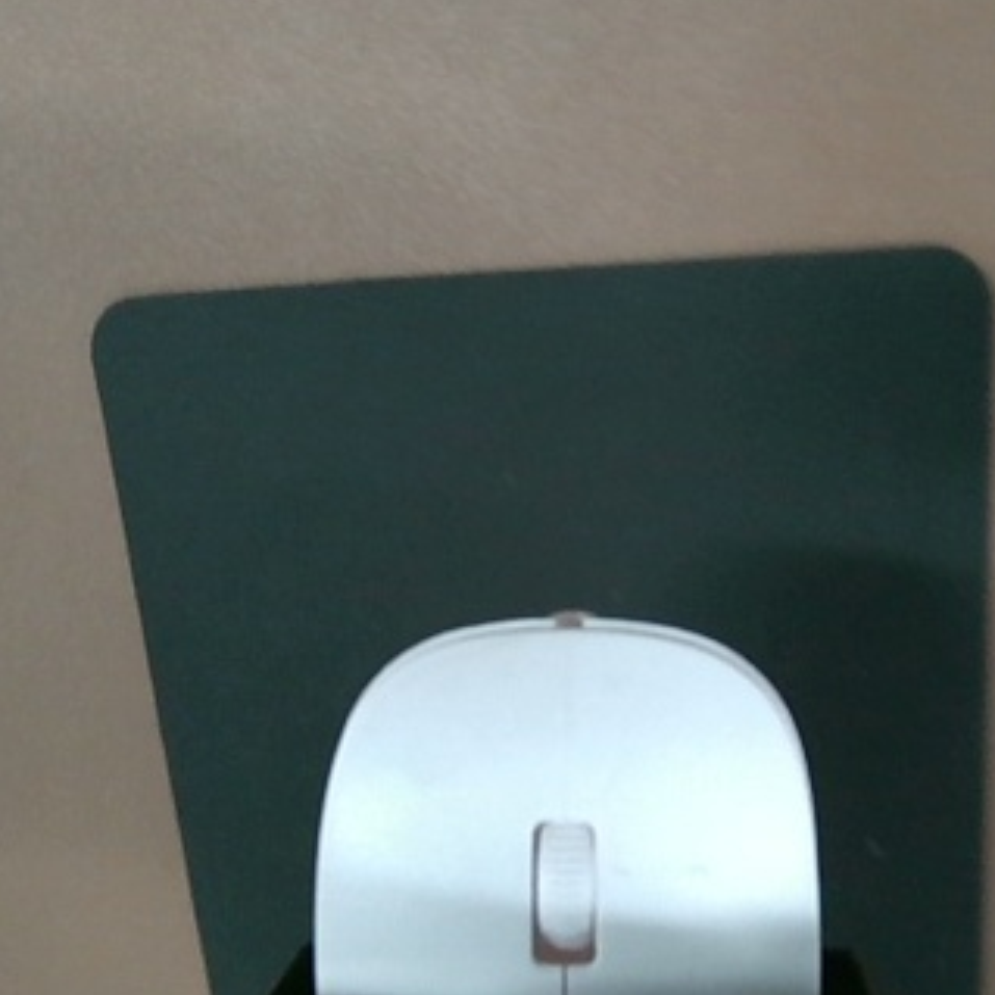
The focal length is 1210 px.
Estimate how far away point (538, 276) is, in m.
0.203
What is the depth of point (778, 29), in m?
0.187
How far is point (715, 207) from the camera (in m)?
0.196
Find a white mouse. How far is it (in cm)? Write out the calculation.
Position in the image: (569, 943)
Opposite edges: (316, 970), (815, 970)
Span in pixels = 815 - 316 = 499 px
Physical span ~ 5.6 cm
Distance from the camera = focal length * physical span / span in pixels = 1210 * 5.6 / 499 = 13.6 cm
